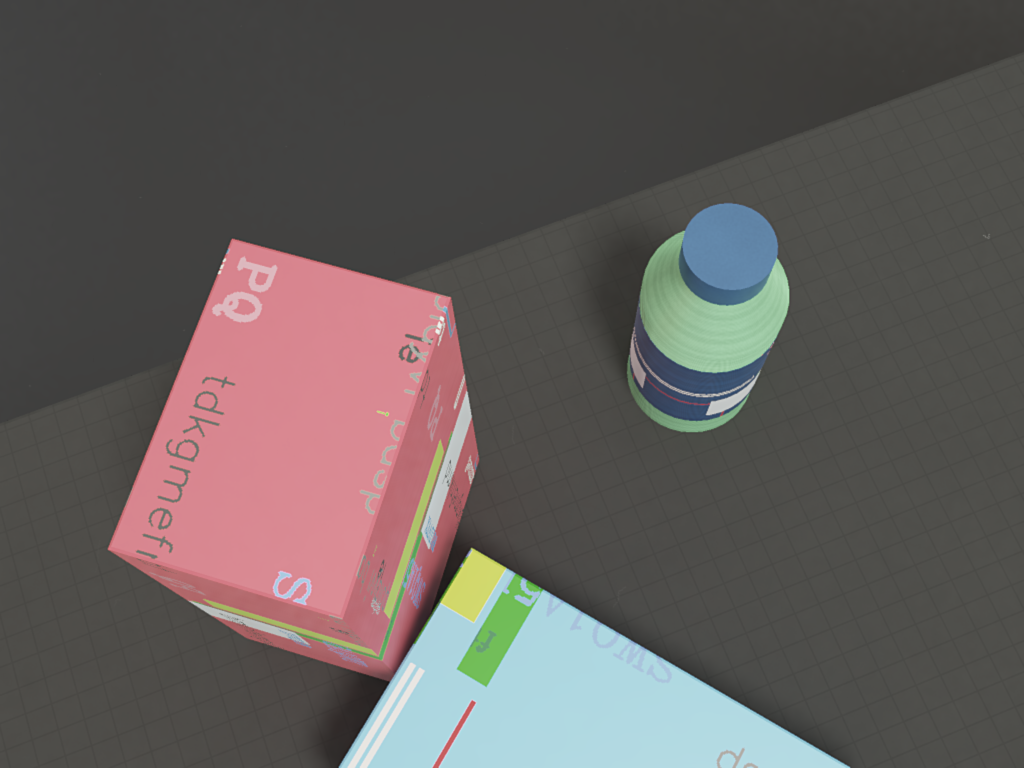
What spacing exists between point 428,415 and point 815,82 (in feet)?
3.526

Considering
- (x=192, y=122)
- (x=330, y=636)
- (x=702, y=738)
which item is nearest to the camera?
(x=330, y=636)

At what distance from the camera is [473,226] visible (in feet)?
4.255

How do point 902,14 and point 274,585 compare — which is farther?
point 902,14

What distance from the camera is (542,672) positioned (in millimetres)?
427

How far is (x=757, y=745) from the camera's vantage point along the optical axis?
418 mm

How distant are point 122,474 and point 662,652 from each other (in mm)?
223

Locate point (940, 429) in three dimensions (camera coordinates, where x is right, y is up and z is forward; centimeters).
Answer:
(17.0, -1.8, 51.4)

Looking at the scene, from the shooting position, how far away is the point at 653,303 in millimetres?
439

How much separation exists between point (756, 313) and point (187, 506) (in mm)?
195

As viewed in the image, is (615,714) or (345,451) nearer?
(345,451)

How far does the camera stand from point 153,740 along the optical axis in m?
0.483

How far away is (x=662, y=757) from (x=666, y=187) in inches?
9.62

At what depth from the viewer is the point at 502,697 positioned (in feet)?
1.394

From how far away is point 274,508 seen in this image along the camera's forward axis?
338 millimetres

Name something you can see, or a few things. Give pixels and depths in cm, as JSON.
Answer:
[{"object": "box", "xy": [309, 461], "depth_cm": 34.2}]

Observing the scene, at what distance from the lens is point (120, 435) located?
1.711 ft

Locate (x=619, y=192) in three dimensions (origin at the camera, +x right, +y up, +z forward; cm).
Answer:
(10.8, 19.2, 130.6)
